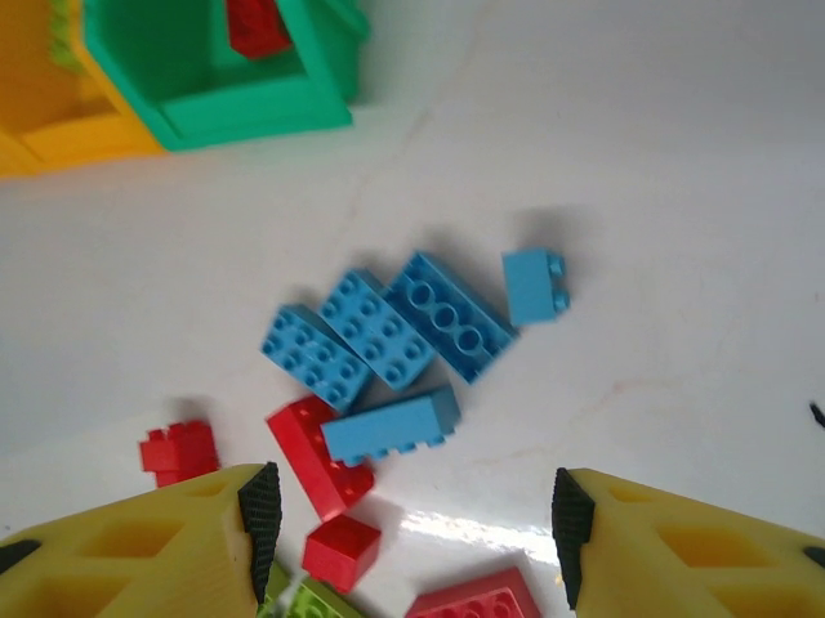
Is a finger opening of 0.01 metres wide enough for the light-blue brick @ x=405, y=424? Answer: No
Horizontal position check: is the green container @ x=164, y=52 right or left of the light-blue brick @ x=405, y=424 in the image? Answer: Left
The blue lego @ x=451, y=316 wider than 0.05 metres? Answer: No
